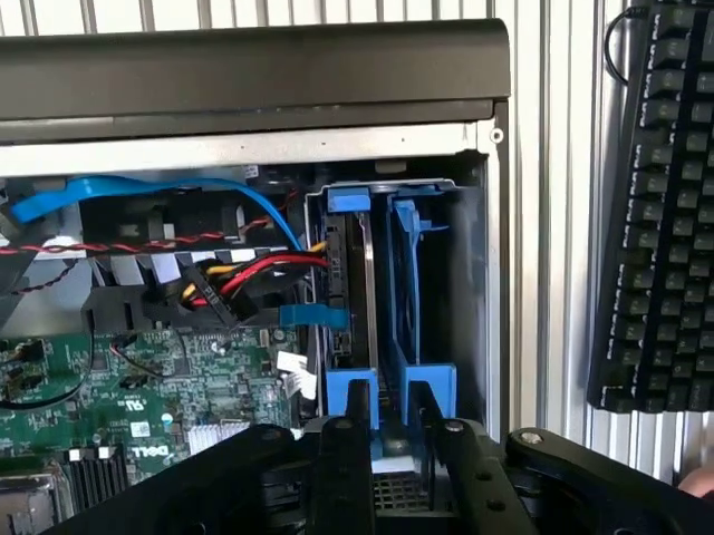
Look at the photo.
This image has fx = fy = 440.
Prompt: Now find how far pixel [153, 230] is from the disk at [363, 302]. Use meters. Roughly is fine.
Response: 0.11 meters

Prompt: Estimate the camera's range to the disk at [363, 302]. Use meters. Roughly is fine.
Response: 0.18 meters

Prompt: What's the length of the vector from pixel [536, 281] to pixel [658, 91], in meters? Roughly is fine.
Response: 0.15 meters

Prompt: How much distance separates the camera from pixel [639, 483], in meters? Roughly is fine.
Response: 0.08 meters

